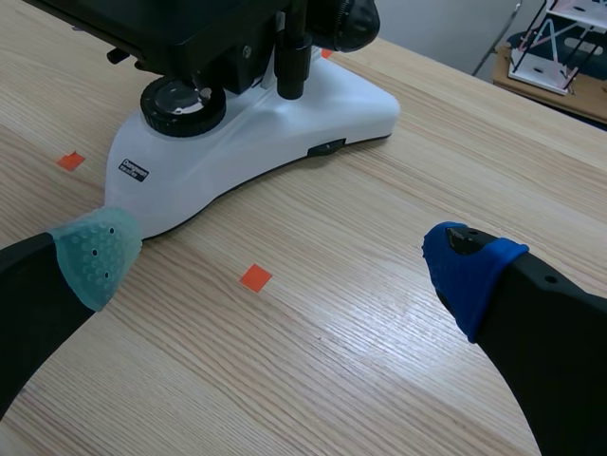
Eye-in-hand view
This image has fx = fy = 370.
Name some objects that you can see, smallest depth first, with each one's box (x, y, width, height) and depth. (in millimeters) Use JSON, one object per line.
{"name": "orange tape piece", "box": [240, 264, 32, 29], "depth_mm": 302}
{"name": "white microscope", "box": [27, 0, 372, 238], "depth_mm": 319}
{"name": "orange tape piece", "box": [57, 152, 28, 20], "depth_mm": 345}
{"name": "white metal rack", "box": [508, 0, 99, 95], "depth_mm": 1044}

